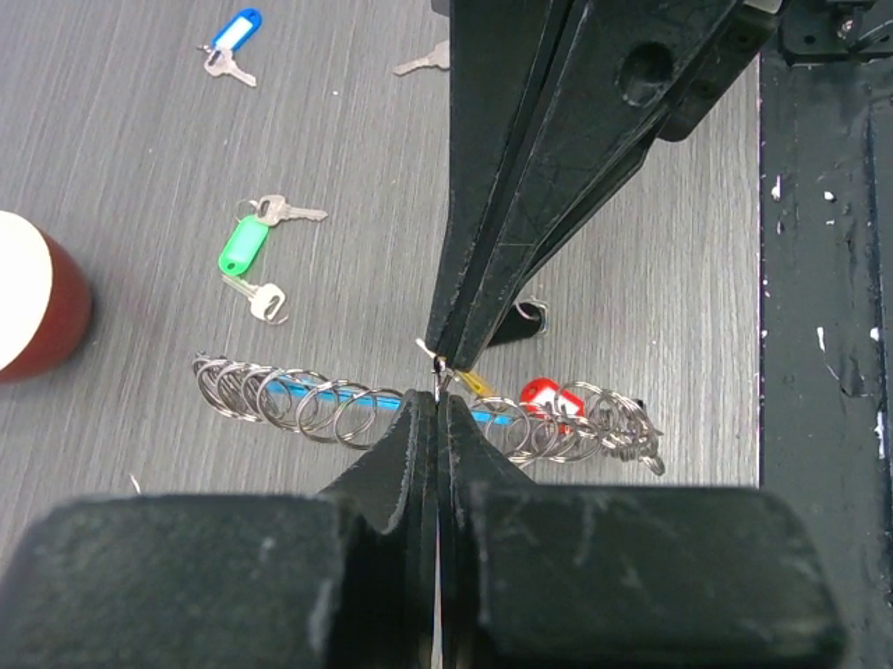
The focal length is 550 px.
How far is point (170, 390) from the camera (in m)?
0.368
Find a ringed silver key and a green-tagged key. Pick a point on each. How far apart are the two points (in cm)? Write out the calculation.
Ringed silver key: at (438, 59), depth ≈ 39.4 cm
Green-tagged key: at (240, 251), depth ≈ 37.8 cm
Gap across the image ≈ 19.7 cm
Depth gap = 39.4 - 37.8 = 1.6 cm
Distance = √(gap across the image² + depth gap²) = √(19.7² + 1.6²) = 19.8 cm
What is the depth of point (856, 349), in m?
0.301
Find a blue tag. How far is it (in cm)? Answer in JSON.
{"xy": [246, 21], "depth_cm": 43.4}
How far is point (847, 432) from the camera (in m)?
0.292
